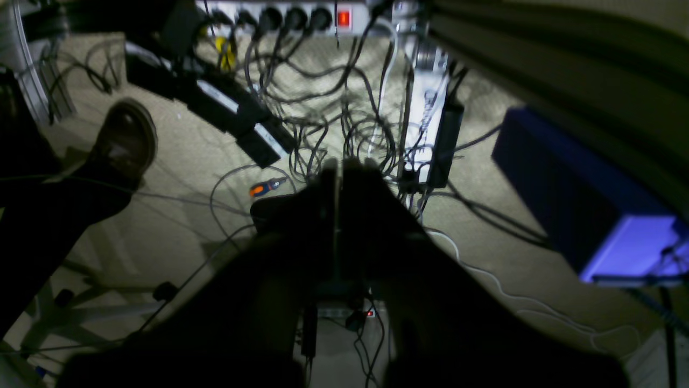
Prompt: Compute the depth of the spot at (x=390, y=126) in camera coordinates. No need to be exact. Tell me briefly.
Response: Estimated at 74 centimeters.

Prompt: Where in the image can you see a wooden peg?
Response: I don't see any wooden peg in this image.

Prompt: Estimate how far from the lens the spot at (x=242, y=199) is. No need to be exact. Tell me briefly.
Response: About 88 centimeters.

Prompt: Depth of the power strip located at (x=344, y=19) from the viewer? No need to be exact. Tell me briefly.
Response: The depth is 54 centimeters.

